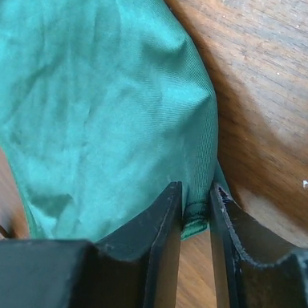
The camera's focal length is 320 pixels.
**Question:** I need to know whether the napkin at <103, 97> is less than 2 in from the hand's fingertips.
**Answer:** no

